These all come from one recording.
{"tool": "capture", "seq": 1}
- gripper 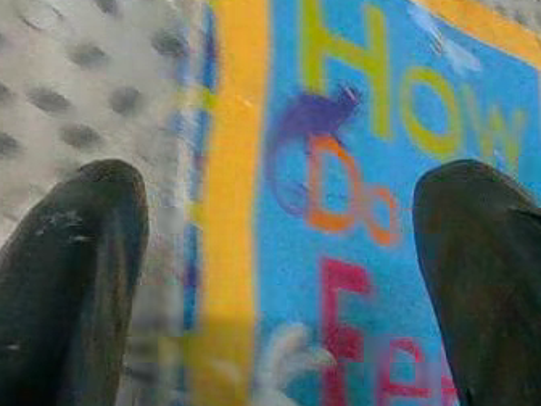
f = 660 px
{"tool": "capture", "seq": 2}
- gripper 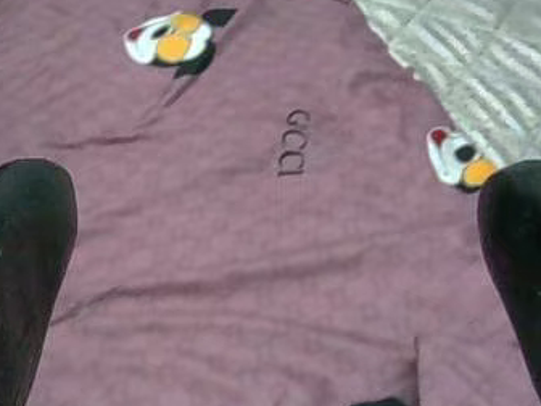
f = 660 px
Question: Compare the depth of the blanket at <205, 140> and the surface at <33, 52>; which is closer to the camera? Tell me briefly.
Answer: Looks like the blanket at <205, 140>.

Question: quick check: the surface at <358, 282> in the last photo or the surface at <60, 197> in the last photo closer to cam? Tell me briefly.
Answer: The surface at <60, 197> in the last photo.

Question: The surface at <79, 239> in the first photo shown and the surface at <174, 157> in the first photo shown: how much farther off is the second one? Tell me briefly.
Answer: Roughly 71 mm.

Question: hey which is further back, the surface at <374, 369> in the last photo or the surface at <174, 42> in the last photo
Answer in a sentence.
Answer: The surface at <174, 42> in the last photo is further.

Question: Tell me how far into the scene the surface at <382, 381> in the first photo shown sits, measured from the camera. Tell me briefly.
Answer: Maybe 161 mm.

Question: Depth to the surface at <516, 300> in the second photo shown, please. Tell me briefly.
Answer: 95 mm.

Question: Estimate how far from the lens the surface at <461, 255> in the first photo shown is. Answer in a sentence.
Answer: The surface at <461, 255> in the first photo shown sits about 86 mm away.

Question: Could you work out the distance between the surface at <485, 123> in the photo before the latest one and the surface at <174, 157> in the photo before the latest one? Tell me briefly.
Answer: Close to 120 mm.

